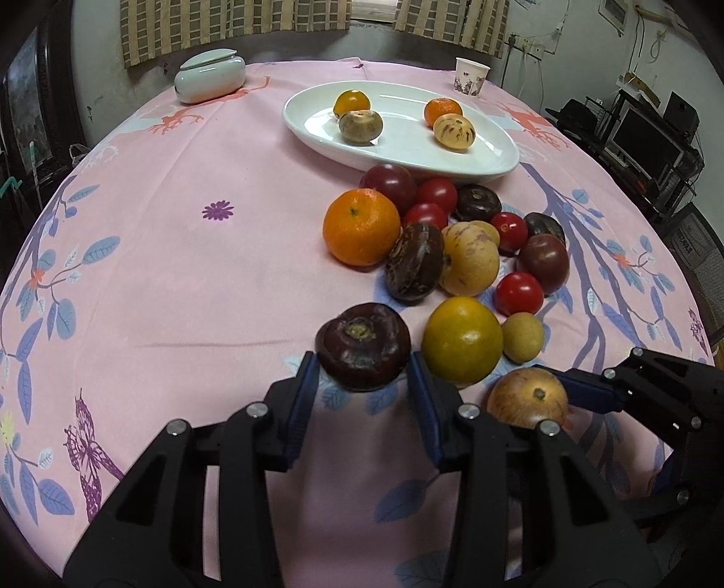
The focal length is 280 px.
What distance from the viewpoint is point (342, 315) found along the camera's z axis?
12.6 centimetres

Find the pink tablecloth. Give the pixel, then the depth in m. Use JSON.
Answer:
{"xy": [180, 280], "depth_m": 0.145}

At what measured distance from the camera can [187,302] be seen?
0.448 feet

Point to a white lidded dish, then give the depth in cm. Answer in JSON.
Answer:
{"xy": [210, 75], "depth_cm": 31.0}

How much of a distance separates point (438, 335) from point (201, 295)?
12.9cm

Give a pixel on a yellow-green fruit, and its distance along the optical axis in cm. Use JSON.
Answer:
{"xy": [462, 334], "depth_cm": 11.2}

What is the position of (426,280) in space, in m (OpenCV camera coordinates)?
(0.031, -0.003, 0.132)

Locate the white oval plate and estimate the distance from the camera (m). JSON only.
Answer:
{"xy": [497, 153], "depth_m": 0.261}

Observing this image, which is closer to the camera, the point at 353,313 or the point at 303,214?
the point at 353,313

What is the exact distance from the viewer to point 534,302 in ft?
0.458

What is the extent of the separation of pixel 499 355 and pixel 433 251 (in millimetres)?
59

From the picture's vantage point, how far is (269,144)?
0.244 meters

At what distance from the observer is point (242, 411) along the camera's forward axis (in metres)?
0.075

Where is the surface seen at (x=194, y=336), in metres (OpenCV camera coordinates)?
(-0.088, 0.026, 0.126)

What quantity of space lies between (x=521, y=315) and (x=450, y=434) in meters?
0.090

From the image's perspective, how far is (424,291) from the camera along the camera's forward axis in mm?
136

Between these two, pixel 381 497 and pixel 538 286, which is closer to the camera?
pixel 381 497

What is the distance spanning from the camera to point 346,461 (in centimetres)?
10.2

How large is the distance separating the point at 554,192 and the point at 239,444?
1.212ft

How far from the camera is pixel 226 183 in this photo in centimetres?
20.3

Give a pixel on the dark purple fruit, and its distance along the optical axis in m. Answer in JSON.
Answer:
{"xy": [363, 346], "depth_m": 0.115}

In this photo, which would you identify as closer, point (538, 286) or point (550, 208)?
point (538, 286)

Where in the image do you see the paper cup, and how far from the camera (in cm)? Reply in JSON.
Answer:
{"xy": [471, 76], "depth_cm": 39.9}
